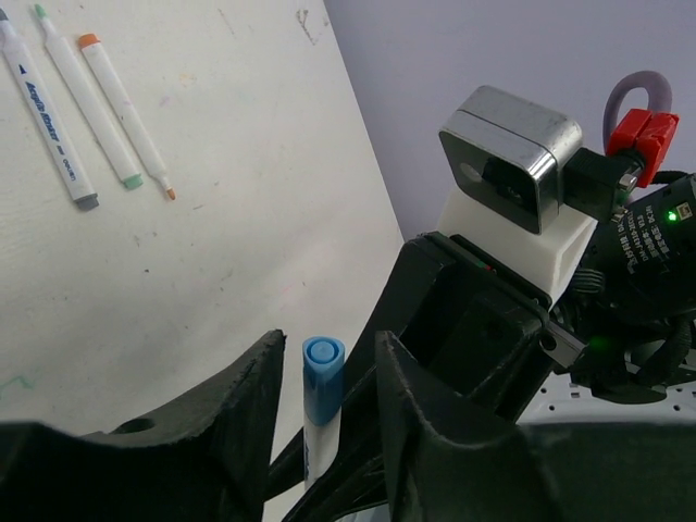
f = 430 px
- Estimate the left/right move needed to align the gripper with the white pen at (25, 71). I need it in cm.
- Left by 17.1cm
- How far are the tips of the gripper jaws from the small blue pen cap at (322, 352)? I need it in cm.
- 1.7cm
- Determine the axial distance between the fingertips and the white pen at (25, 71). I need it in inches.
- 6.0in
